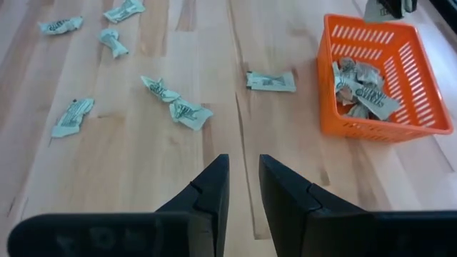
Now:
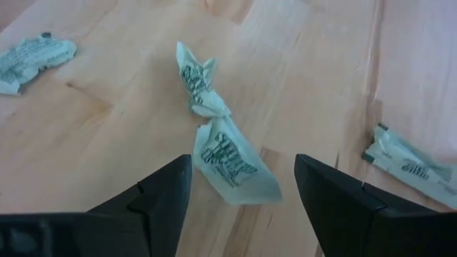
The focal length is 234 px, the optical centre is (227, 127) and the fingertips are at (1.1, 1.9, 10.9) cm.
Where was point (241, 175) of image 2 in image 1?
[194, 113]
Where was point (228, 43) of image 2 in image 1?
[164, 67]
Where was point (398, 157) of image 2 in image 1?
[259, 81]
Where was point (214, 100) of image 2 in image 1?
[170, 93]
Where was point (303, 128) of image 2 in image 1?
[216, 89]
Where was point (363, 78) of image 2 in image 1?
[235, 53]
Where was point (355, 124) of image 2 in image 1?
[238, 76]
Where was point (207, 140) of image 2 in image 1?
[175, 110]
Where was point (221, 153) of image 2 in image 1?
[183, 112]
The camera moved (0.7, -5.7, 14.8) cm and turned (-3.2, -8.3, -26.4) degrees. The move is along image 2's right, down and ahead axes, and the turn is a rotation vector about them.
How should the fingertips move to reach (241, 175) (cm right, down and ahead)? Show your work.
In image 1: (194, 113)
Lens distortion: small
Without the rotation = (194, 113) rotated by (3.2, 8.3, 26.4) degrees = (239, 95)
Parallax in y = 95 - 175 = -80 px
Pixels from centre = 95 - 127 = -32 px
Depth = (focal length * move down - pixels from centre * move ahead) / parallax = (234 * (-5.7) - (-32) * 14.8) / (-80) = (-1333.8 - (-473.6)) / (-80) = -860.2 / (-80) = 10.8 cm
Right of the camera = (x - centre x) * depth / focal length = (241 - 227) * 10.8 / 234 = 0.6 cm
Down from the camera = (y - centre y) * depth / focal length = (175 - 127) * 10.8 / 234 = 2.2 cm
From the fingertips = (right, down, depth) - fingertips = (0.6, 2.2, 10.8) - (1.1, 1.9, 10.9) = (-0.5, 0.3, -0.1) cm
If I closed now, would that point be between the fingertips? yes
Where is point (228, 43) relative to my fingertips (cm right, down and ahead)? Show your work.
In image 1: (164, 67)
Lens distortion: small
Without the rotation = (164, 67) rotated by (3.2, 8.3, 26.4) degrees = (233, 40)
Parallax in x = 233 - 228 = 5 px, too small to triangulate
Depth by eye ≈ 16.0 cm
Right of the camera = (x - centre x) * depth / focal length = (228 - 227) * 16.0 / 234 = 0.1 cm
Down from the camera = (y - centre y) * depth / focal length = (43 - 127) * 16.0 / 234 = -5.7 cm
From the fingertips = (right, down, depth) - fingertips = (0.1, -5.7, 16.0) - (1.1, 1.9, 10.9) = (-1.0, -7.6, 5.1) cm
If I closed now, would that point be between the fingertips? no
